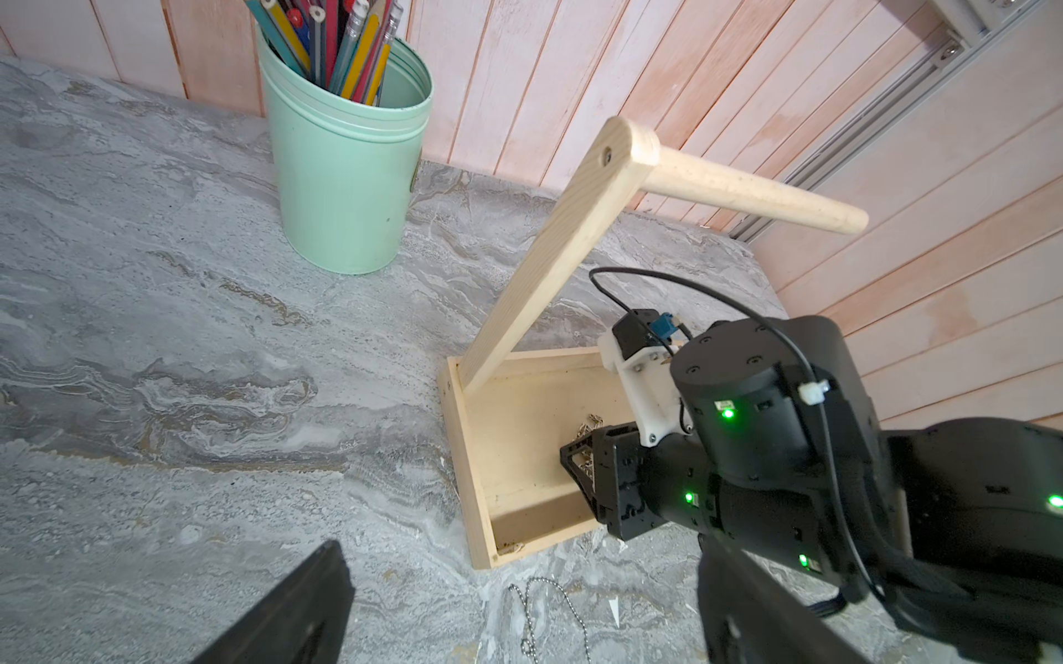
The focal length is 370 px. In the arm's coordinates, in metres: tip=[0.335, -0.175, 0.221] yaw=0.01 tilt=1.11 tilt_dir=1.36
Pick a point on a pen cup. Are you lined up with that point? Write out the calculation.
Pen cup: pixel (345, 146)
Going straight down, the gripper lands at: (396, 588)
Gap right in the image ≈ -0.094 m
Gap up in the image ≈ 0.225 m
Image right, in the arm's axes = (cos(yaw), sin(yaw)) = (cos(0.01), sin(0.01)) = (1.000, 0.010)
Image up, in the arm's axes = (-sin(yaw), cos(yaw)) = (-0.010, 1.000)
Move = gap right × image right + gap up × image up = -0.094 × (1.000, 0.010) + 0.225 × (-0.010, 1.000) = (-0.096, 0.224) m
New position = tip + move = (0.335, -0.175) + (-0.096, 0.224) = (0.239, 0.049) m
Distance to move = √((-0.096)² + 0.224²) = 0.244 m
Lined up (within 0.02 m)? 0.244 ≥ 0.02, so no
